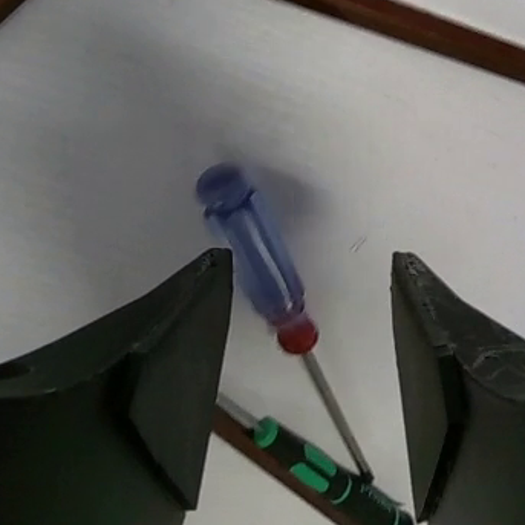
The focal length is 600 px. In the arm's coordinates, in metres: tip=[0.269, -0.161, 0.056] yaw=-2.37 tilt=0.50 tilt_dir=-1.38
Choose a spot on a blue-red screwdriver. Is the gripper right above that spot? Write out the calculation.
Blue-red screwdriver: at (254, 264)
Spot straight below the gripper: (275, 189)
Gap right in the picture ≈ -0.008 m
Gap up in the picture ≈ -0.021 m
Picture right, in the arm's axes = (cos(yaw), sin(yaw)) = (cos(-2.37), sin(-2.37)) = (-0.717, -0.697)
Picture up, in the arm's axes = (-sin(yaw), cos(yaw)) = (0.697, -0.717)
Move = gap right × picture right + gap up × picture up = -0.008 × (-0.717, -0.697) + (-0.021) × (0.697, -0.717) = (-0.009, 0.021) m
Target = tip + move = (0.269, -0.161) + (-0.009, 0.021) = (0.260, -0.140) m
Distance to move = √((-0.009)² + 0.021²) = 0.023 m
Lined up (within 0.02 m)? 0.023 ≥ 0.02, so no
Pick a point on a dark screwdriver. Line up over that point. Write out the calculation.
Dark screwdriver: at (331, 485)
Spot straight below the gripper: (275, 189)
Gap right in the picture ≈ 0.017 m
Gap up in the picture ≈ -0.138 m
Picture right, in the arm's axes = (cos(yaw), sin(yaw)) = (cos(-2.37), sin(-2.37)) = (-0.717, -0.697)
Picture up, in the arm's axes = (-sin(yaw), cos(yaw)) = (0.697, -0.717)
Move = gap right × picture right + gap up × picture up = 0.017 × (-0.717, -0.697) + (-0.138) × (0.697, -0.717) = (-0.108, 0.087) m
Target = tip + move = (0.269, -0.161) + (-0.108, 0.087) = (0.161, -0.074) m
Distance to move = √((-0.108)² + 0.087²) = 0.139 m
Lined up before the move (within 0.02 m)? 0.139 ≥ 0.02, so no
